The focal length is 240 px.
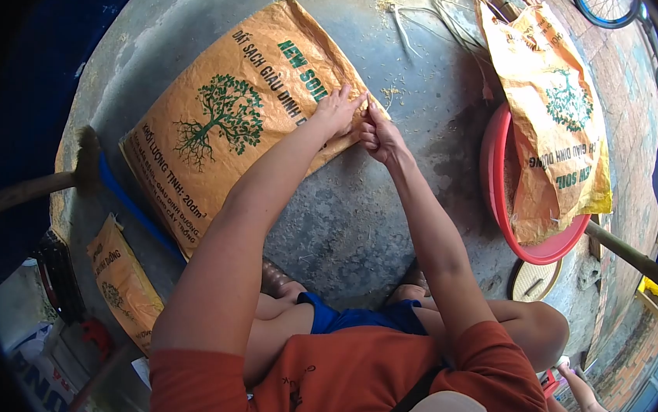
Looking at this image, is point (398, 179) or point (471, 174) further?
point (471, 174)

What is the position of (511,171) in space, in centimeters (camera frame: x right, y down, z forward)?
(40.7, -8.1, 41.6)

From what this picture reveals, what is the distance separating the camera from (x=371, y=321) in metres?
0.357

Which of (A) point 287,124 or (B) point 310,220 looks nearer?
(A) point 287,124

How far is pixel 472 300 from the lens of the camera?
23.7 centimetres

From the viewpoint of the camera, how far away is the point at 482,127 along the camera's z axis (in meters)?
0.473

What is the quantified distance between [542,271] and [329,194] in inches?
30.58

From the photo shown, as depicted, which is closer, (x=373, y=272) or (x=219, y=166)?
(x=219, y=166)

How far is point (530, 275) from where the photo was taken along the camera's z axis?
1.813 feet

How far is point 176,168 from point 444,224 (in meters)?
0.523

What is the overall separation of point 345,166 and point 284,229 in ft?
0.632

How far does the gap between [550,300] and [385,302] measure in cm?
76.5

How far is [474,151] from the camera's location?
1.596 feet

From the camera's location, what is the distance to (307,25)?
407 millimetres

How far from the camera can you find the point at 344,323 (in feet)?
1.203

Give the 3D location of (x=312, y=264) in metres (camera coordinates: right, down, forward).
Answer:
(-0.039, 0.138, 0.553)

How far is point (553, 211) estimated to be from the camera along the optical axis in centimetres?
36.4

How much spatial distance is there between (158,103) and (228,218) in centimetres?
44.3

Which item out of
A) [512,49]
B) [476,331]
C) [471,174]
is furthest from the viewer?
[471,174]

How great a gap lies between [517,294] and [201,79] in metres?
1.078

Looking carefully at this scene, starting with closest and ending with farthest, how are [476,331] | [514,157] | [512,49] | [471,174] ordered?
[476,331], [512,49], [514,157], [471,174]

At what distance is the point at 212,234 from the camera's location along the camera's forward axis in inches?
7.31

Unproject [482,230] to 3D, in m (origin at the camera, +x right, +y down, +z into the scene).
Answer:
(0.401, 0.062, 0.530)
